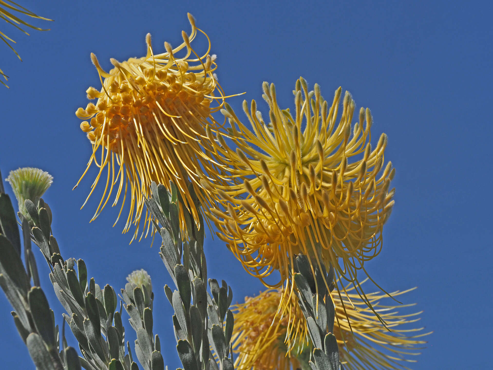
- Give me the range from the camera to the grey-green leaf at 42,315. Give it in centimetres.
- 26.2 cm
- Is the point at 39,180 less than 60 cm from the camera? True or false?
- True
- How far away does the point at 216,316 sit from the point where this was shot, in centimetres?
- 38.3 cm
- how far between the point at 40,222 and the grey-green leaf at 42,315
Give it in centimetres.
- 10.6 cm
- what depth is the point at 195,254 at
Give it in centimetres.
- 37.8 cm
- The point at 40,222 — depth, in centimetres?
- 35.9 cm
